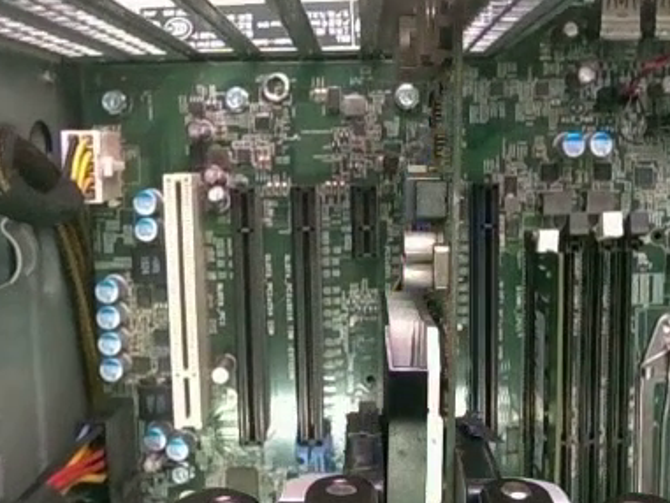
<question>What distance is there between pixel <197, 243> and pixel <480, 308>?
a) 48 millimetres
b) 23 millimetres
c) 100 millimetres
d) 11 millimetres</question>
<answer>c</answer>
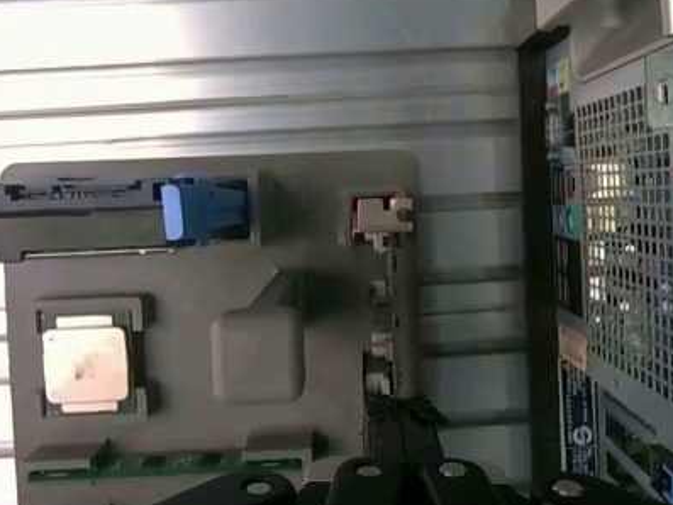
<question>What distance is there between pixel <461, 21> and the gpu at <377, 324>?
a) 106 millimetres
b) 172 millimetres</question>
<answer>b</answer>
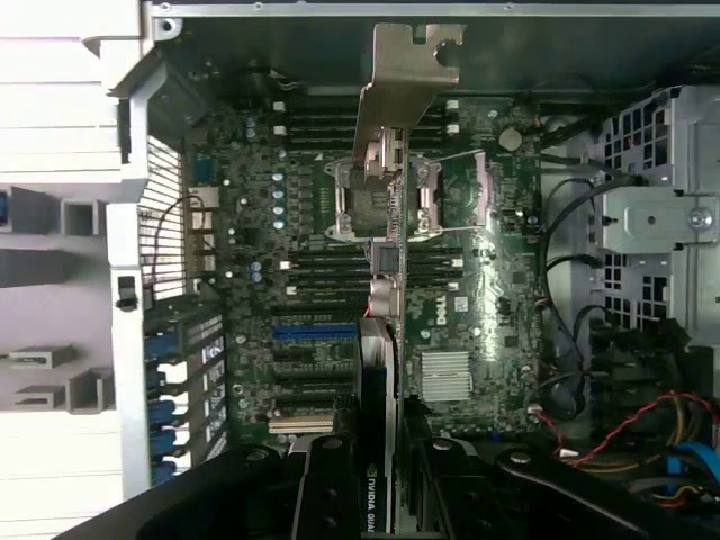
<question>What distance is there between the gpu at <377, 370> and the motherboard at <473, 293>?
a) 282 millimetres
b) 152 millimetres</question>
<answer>a</answer>
